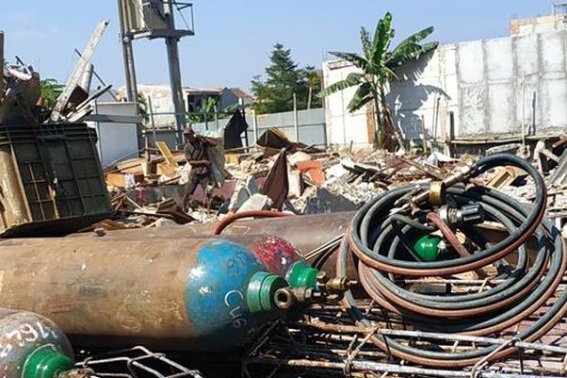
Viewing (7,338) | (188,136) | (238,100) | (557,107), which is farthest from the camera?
(238,100)

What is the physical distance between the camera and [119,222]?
6.04 metres

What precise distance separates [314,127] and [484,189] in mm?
28589

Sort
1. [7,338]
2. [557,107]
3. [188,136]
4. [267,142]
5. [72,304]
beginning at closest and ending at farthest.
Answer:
1. [7,338]
2. [72,304]
3. [188,136]
4. [267,142]
5. [557,107]

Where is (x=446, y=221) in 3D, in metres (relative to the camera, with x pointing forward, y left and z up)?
(4.14, -0.78, -0.16)

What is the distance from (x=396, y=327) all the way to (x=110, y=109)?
18.6 meters

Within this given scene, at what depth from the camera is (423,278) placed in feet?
12.4

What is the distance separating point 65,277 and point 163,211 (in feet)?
12.2

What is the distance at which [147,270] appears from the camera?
135 inches

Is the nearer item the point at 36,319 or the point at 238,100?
the point at 36,319

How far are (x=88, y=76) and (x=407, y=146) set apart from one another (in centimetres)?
2347

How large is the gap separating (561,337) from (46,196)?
285cm

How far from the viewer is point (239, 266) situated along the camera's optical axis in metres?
3.33

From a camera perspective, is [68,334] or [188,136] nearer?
[68,334]

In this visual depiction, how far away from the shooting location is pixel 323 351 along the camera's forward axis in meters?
3.75

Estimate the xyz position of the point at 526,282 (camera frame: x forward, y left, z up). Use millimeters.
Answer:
(3779, -1064, -412)

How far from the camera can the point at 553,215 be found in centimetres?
1373

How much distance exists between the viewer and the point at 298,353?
3.76 meters

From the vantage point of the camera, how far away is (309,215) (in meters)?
4.76

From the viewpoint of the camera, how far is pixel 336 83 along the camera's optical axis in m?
30.4

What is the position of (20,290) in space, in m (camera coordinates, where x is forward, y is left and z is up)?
(3.71, 1.18, -0.45)

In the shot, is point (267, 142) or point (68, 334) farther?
point (267, 142)

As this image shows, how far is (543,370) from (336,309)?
1.07m
